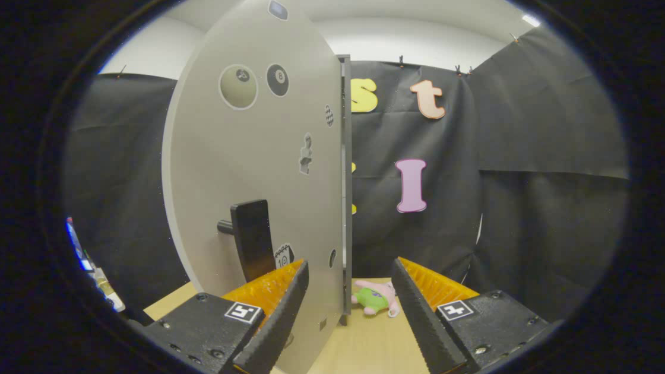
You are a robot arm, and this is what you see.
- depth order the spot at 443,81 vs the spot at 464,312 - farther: the spot at 443,81
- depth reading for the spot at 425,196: 0.981 m
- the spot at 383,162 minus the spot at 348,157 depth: 0.566 m
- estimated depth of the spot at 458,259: 0.962 m
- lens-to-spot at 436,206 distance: 0.977 m
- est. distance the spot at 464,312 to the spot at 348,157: 0.414 m
